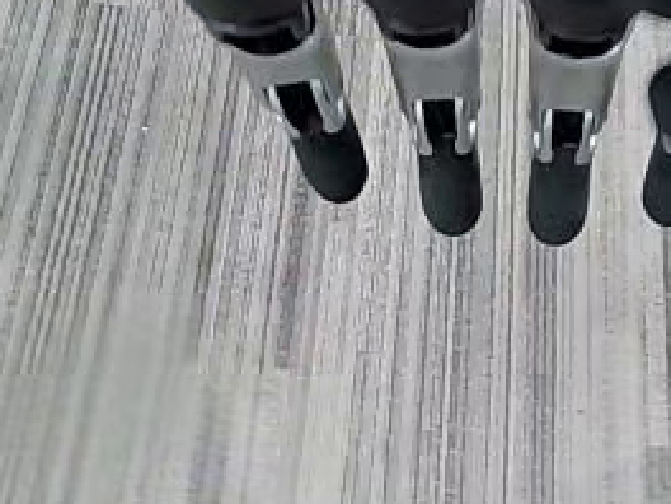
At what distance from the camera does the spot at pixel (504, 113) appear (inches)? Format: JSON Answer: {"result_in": 28.8}
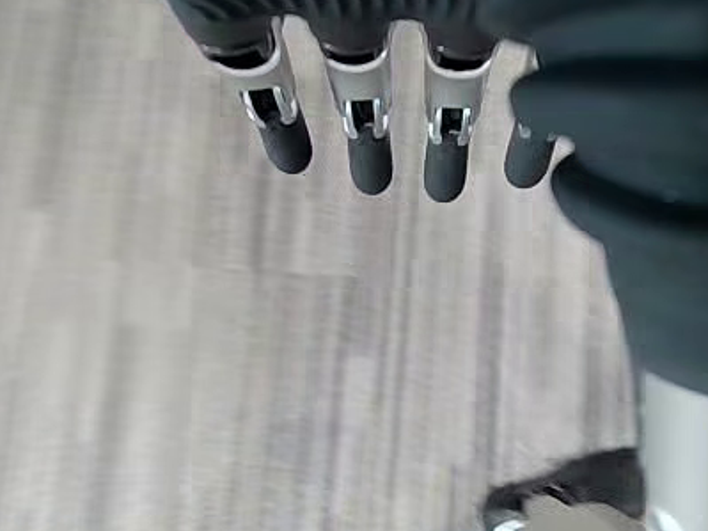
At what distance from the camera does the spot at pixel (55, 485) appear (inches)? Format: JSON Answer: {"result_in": 26.5}
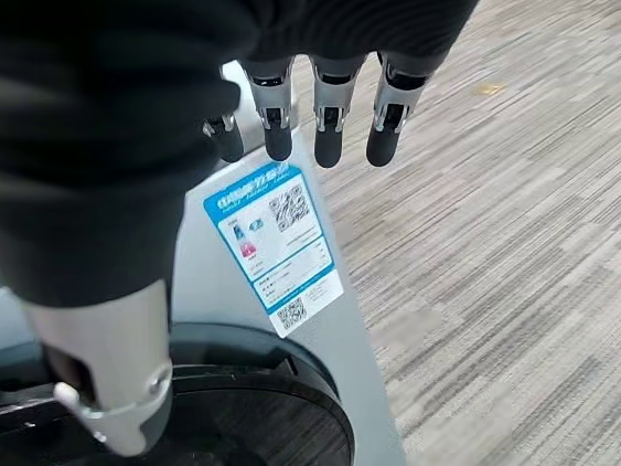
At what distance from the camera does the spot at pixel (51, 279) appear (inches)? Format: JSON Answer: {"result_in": 2.4}
